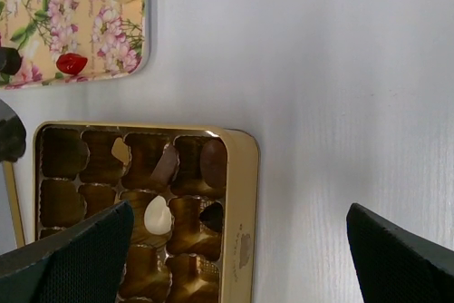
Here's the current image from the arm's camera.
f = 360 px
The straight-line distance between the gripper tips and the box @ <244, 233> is 4.5 inches.
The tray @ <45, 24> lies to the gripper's left.
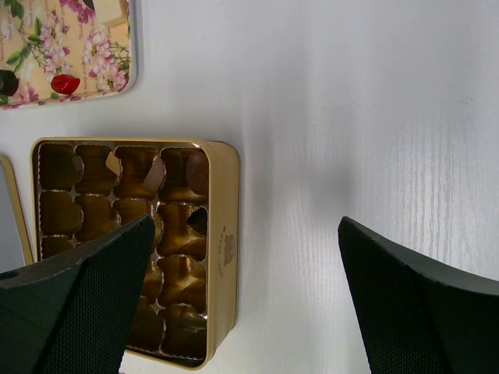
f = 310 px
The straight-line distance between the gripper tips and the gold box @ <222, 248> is 3.9 inches.
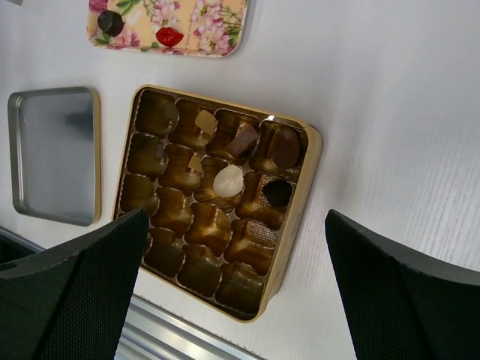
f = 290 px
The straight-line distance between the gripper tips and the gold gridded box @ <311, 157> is 4.1 inches.
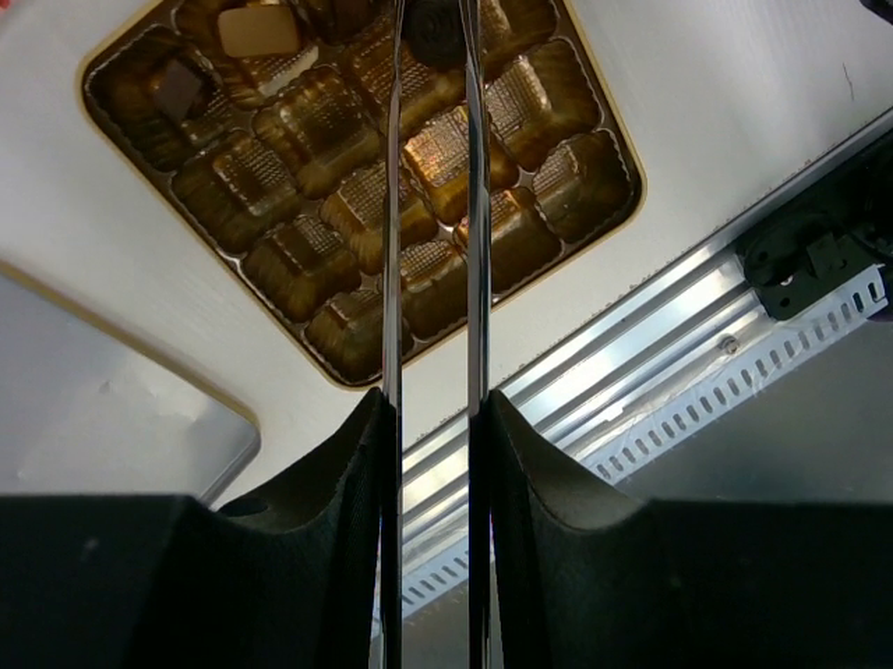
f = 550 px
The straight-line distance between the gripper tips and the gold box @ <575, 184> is 6.8 inches.
